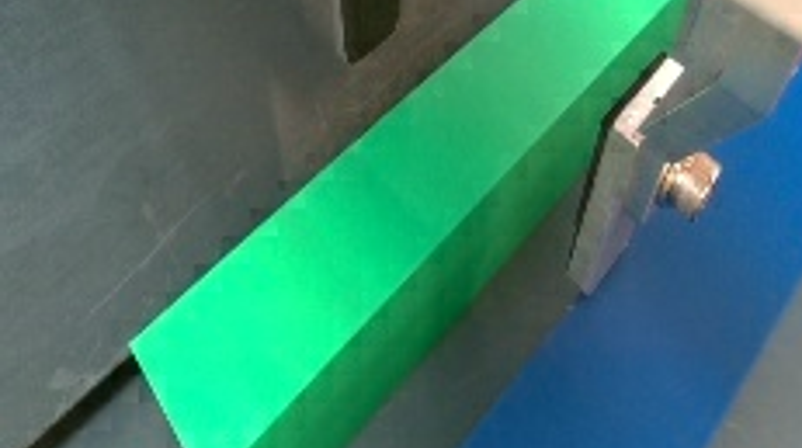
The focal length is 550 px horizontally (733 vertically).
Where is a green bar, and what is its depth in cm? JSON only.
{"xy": [265, 369], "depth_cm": 12.4}
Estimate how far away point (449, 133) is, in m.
0.158
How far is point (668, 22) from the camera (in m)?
0.196
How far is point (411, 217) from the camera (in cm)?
14.4
